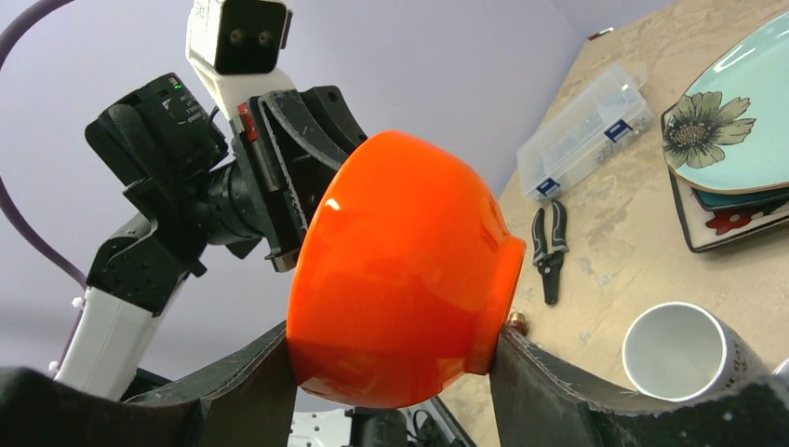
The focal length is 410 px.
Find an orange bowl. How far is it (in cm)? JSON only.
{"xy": [409, 264], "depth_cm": 11.5}
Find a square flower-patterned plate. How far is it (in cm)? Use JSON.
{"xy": [714, 228], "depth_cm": 35.8}
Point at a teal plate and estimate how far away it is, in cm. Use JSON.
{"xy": [727, 126], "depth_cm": 38.1}
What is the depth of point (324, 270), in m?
0.11
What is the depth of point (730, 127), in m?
0.38
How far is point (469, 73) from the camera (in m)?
0.76
